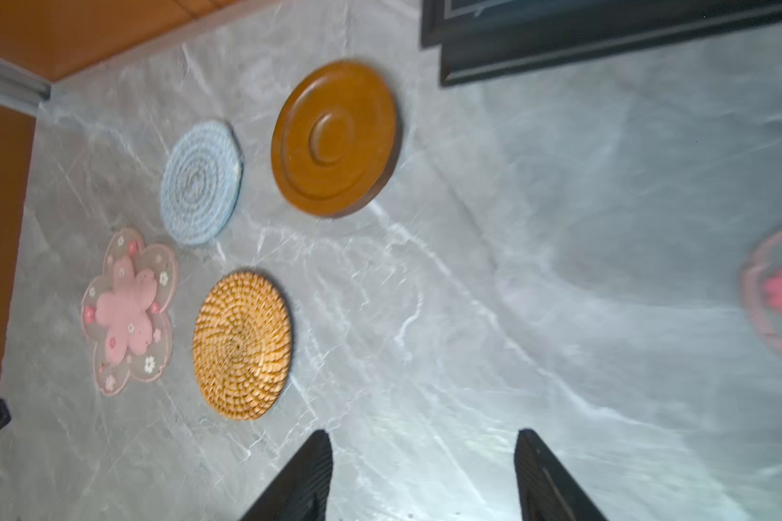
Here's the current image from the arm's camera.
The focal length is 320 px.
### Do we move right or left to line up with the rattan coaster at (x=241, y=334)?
left

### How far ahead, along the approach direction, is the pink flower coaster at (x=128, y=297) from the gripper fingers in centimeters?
20.7

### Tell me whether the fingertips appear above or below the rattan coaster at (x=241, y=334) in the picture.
below

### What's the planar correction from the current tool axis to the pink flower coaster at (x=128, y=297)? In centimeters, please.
29.7 to the left / 8.1 down

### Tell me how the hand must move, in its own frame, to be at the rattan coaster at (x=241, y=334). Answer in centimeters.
14.6 to the left / 7.1 down / 14.0 forward

